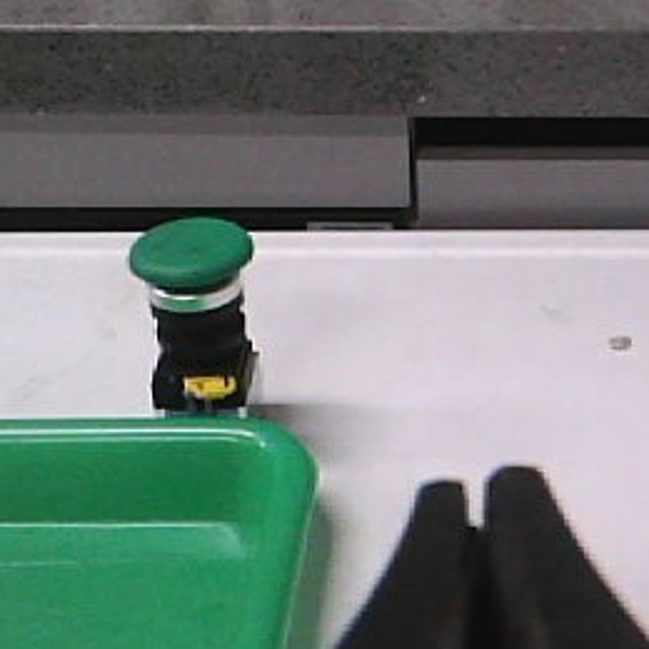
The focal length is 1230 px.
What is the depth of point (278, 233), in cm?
55.9
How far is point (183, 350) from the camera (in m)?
0.39
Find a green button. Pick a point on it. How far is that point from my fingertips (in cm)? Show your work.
Where the fingertips would meet: at (500, 568), depth ≈ 11.7 cm
Green button: at (190, 253), depth ≈ 38.3 cm
Ahead = object depth − fingertip depth = 38.3 − 11.7 = 26.6 cm
Right of the fingertips ≈ -8.9 cm
Down from the fingertips ≈ -2.5 cm
Straight-line distance = √(ahead² + right² + down²) = √(26.6² + (-8.9)² + (-2.5)²) = 28.2 cm
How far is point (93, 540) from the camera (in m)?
0.38
